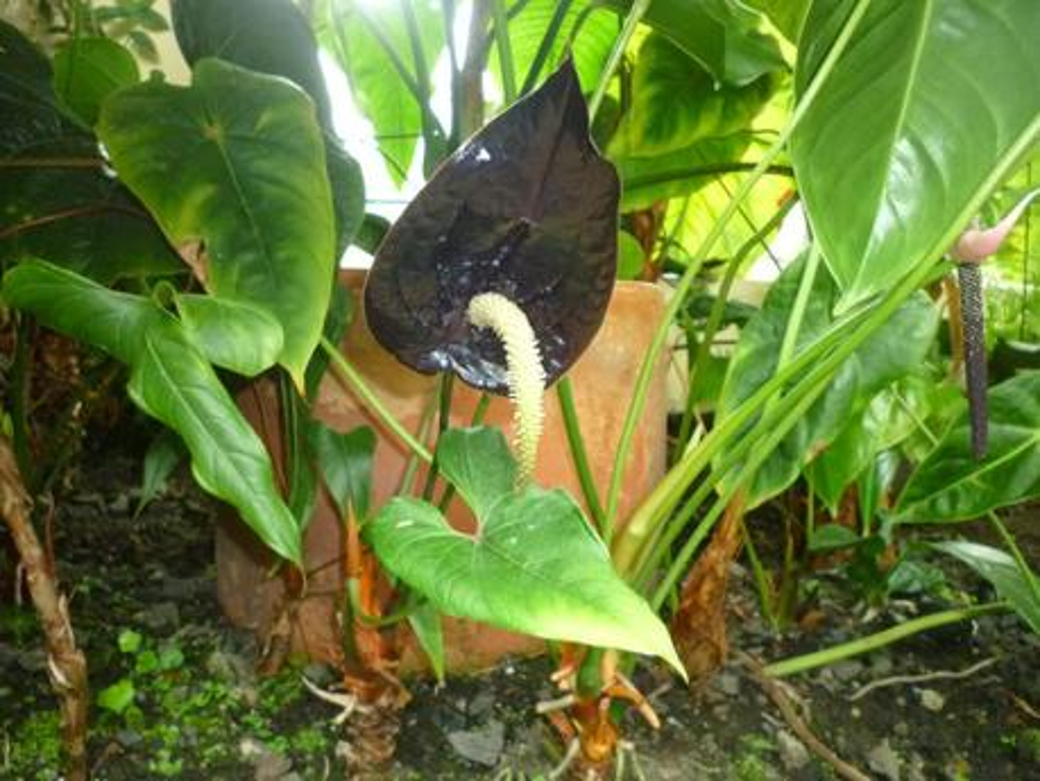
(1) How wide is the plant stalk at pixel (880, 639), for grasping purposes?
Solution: 0.7 cm
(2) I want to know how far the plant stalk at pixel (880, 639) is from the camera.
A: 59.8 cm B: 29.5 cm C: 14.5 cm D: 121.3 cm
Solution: A: 59.8 cm
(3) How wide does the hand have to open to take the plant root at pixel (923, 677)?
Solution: 0.4 cm
